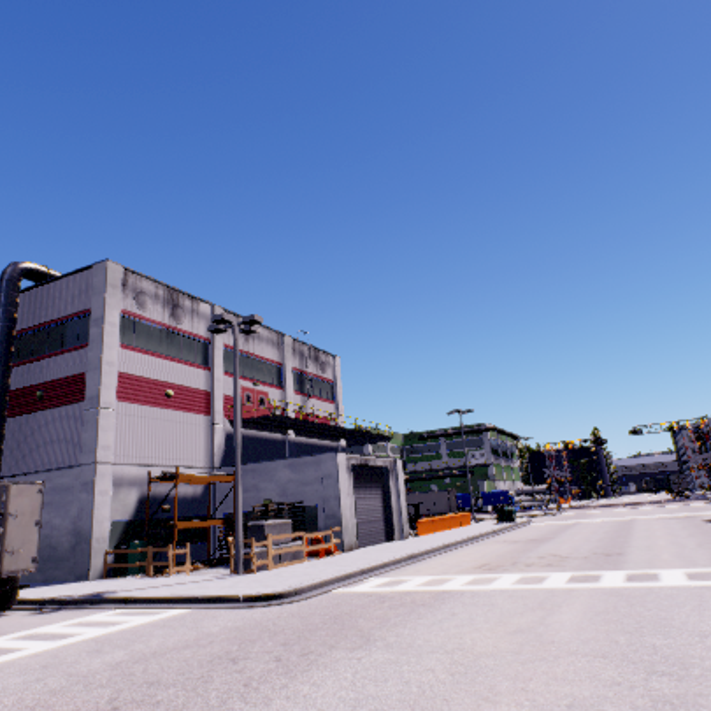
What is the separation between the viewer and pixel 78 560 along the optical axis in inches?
969

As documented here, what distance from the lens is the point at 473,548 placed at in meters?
27.8

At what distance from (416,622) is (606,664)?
4.50 meters

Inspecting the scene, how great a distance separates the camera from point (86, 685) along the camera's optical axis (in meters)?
8.84

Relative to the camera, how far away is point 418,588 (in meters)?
16.0

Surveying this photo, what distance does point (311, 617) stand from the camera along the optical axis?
1307cm

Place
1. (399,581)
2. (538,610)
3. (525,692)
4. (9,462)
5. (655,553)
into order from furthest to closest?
(9,462) → (655,553) → (399,581) → (538,610) → (525,692)

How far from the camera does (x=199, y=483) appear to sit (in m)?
31.1

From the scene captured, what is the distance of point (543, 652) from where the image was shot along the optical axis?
8602mm

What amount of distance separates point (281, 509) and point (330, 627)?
17.7 m

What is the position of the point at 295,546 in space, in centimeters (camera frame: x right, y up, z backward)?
(-258, -814, -2425)

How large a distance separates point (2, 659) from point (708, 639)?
12602 millimetres

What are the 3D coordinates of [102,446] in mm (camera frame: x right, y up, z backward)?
(-11621, -4184, -25861)

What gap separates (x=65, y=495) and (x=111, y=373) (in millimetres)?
5916

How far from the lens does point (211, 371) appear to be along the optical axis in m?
33.9

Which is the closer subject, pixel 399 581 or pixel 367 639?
pixel 367 639

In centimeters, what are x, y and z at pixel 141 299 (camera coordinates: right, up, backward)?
(-1148, 299, -2983)

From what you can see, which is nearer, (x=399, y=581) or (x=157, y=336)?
(x=399, y=581)

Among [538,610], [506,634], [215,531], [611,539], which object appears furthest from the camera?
[215,531]

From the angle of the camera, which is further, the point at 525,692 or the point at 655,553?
the point at 655,553

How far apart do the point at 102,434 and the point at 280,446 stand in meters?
14.9

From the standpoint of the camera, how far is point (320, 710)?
690cm

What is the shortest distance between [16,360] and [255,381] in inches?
544
